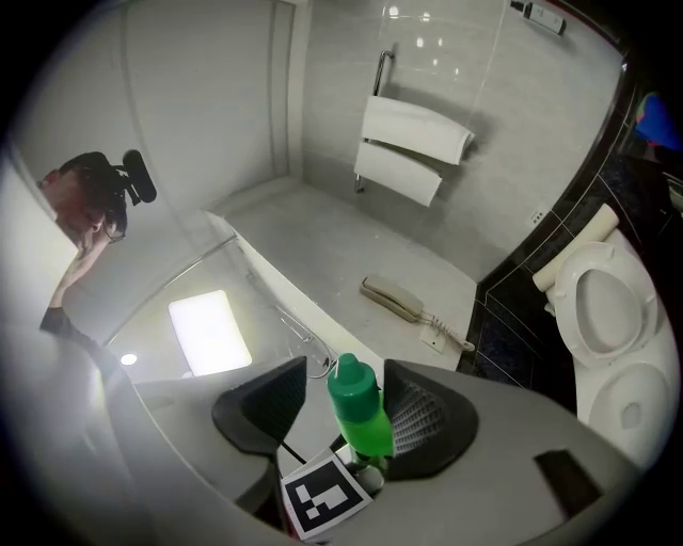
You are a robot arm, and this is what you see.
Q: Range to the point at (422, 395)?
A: 58 millimetres
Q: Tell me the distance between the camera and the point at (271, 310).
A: 1011 millimetres
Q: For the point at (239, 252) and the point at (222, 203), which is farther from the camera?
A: the point at (239, 252)
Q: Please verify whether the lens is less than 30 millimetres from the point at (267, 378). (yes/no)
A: no
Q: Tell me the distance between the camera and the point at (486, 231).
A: 519 millimetres
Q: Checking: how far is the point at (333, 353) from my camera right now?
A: 795 millimetres
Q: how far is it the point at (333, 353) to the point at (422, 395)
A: 828 millimetres
